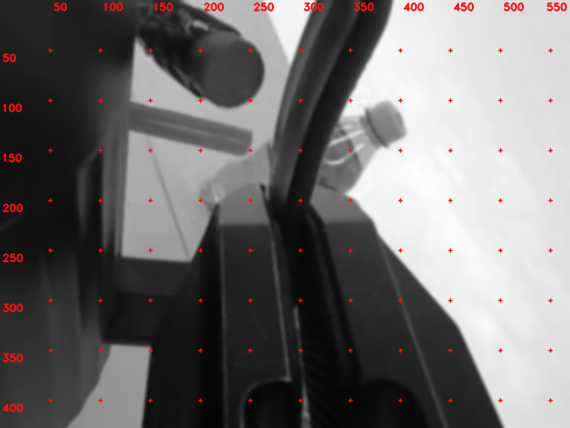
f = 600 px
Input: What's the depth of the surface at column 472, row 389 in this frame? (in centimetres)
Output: roughly 6.3 cm
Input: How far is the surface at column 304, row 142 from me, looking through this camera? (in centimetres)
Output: roughly 7.5 cm
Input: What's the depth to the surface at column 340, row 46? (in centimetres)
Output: roughly 6.6 cm
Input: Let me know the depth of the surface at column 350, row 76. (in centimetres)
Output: roughly 6.9 cm
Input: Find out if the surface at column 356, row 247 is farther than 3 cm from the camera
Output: yes
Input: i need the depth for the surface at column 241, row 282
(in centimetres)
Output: roughly 6.8 cm
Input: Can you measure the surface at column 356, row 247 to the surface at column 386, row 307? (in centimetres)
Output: roughly 0.9 cm
